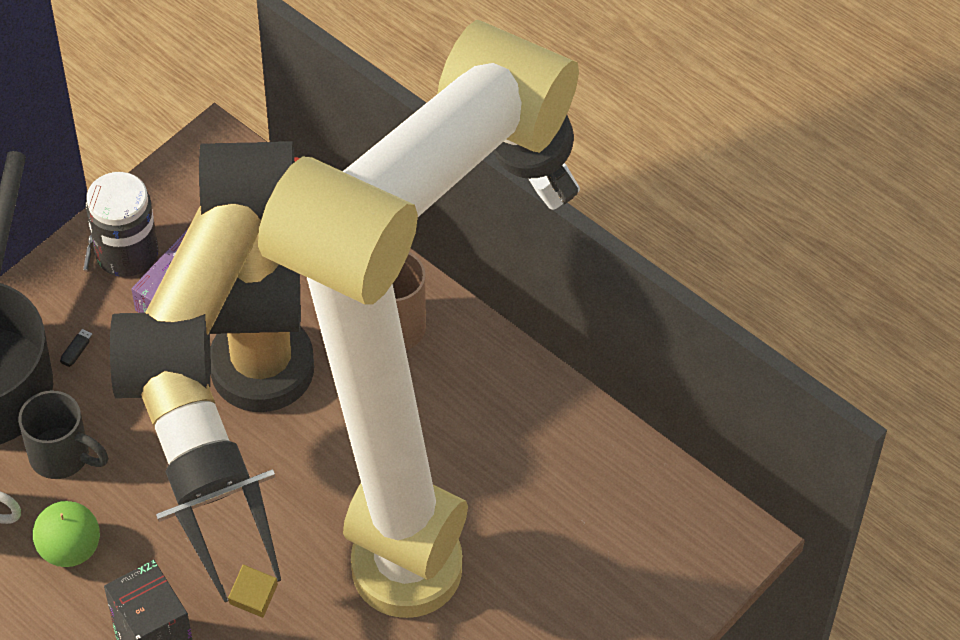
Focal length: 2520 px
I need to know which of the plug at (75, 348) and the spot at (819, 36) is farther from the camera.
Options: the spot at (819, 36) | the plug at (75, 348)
the spot at (819, 36)
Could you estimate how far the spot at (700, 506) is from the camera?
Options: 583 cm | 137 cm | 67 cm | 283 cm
283 cm
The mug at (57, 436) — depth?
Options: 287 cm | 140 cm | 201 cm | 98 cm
287 cm
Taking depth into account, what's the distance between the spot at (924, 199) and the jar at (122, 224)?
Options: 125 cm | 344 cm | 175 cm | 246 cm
175 cm
